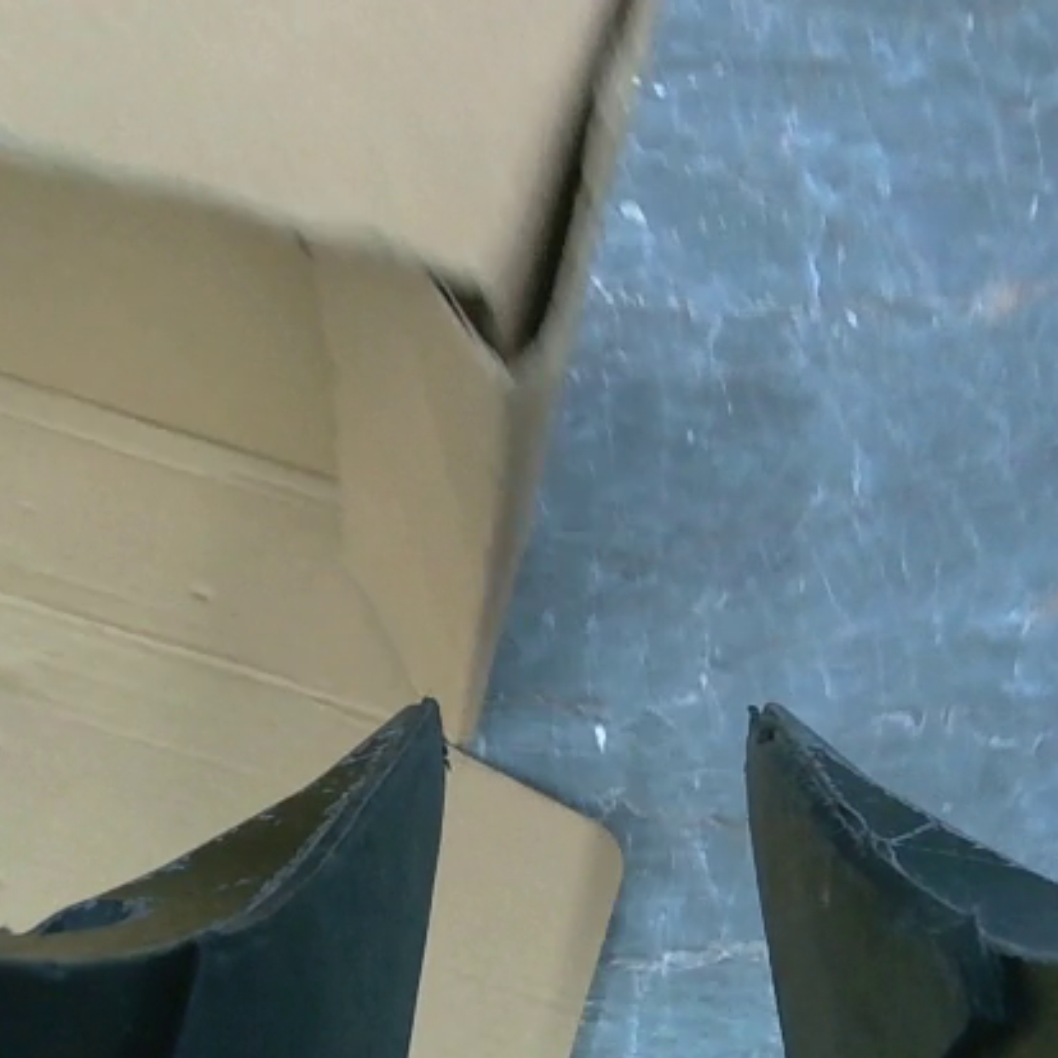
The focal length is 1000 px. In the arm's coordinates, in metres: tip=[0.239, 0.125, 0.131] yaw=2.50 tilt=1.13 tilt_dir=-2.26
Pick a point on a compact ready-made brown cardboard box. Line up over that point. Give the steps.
Compact ready-made brown cardboard box: pixel (85, 619)
Where the gripper would land: (548, 785)
Gap right in the image ≈ -0.123 m
Gap up in the image ≈ 0.043 m
Image right, in the arm's axes = (cos(yaw), sin(yaw)) = (cos(2.50), sin(2.50)) = (-0.801, 0.598)
Image up, in the arm's axes = (-sin(yaw), cos(yaw)) = (-0.598, -0.801)
Move = gap right × image right + gap up × image up = -0.123 × (-0.801, 0.598) + 0.043 × (-0.598, -0.801) = (0.073, -0.108) m
Target = tip + move = (0.239, 0.125) + (0.073, -0.108) = (0.312, 0.017) m
Distance to move = √(0.073² + (-0.108)²) = 0.130 m
Lined up before the move (within 0.02 m)? 0.130 ≥ 0.02, so no
